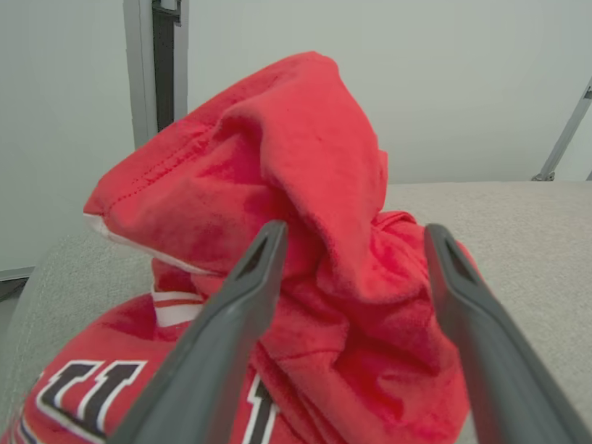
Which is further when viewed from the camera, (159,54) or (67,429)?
(159,54)

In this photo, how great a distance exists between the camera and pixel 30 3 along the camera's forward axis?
442 millimetres

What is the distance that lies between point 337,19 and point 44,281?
51.6 centimetres

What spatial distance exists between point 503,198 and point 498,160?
565 mm

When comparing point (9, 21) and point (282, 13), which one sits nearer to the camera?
point (9, 21)

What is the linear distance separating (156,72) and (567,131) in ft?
3.385

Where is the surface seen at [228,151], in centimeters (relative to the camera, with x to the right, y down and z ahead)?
(-2.6, -2.8, 14.3)

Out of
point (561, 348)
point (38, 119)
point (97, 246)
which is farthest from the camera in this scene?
point (38, 119)

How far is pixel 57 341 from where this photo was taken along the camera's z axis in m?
0.240

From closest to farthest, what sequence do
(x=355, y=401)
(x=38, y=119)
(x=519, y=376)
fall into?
(x=519, y=376) < (x=355, y=401) < (x=38, y=119)

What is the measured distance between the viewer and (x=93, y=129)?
54.5 cm

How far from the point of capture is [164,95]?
554mm

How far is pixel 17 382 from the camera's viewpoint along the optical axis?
22.7cm

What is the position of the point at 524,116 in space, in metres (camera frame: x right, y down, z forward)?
(0.589, -0.275, 0.831)

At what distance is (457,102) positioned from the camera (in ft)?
2.395

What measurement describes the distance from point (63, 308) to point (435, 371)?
0.250 meters

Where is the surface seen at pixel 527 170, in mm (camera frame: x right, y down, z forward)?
(698, -157, 975)

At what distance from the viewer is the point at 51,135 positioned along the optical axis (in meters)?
0.531

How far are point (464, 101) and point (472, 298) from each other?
792 millimetres

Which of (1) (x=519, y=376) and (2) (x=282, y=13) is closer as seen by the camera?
(1) (x=519, y=376)

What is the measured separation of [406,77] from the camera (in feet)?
2.144

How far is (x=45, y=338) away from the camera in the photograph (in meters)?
0.248

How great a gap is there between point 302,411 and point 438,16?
0.695 metres
